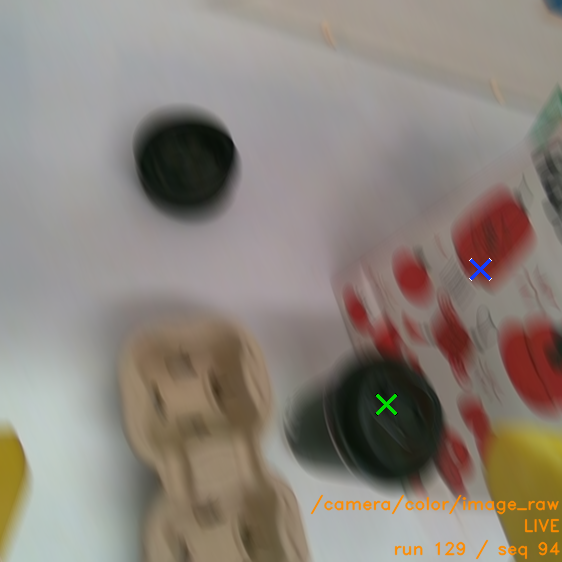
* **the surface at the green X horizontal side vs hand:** Right
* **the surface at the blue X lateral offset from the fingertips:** Right by 15.2 cm
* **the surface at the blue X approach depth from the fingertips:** 20.8 cm
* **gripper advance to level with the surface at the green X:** 16.6 cm
